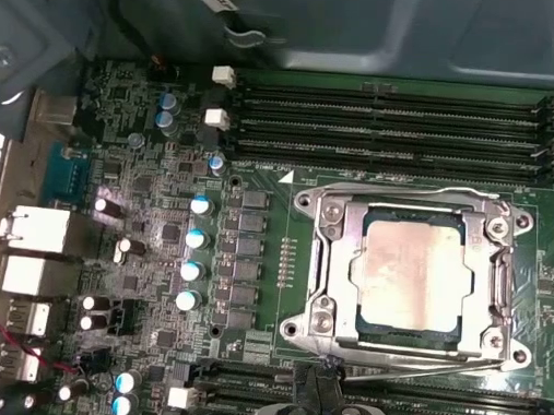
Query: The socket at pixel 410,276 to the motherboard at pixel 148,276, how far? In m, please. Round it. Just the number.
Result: 0.11
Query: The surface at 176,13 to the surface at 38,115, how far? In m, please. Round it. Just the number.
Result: 0.07
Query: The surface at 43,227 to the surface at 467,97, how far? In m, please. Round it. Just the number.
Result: 0.19
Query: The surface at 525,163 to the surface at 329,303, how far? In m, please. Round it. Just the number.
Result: 0.11
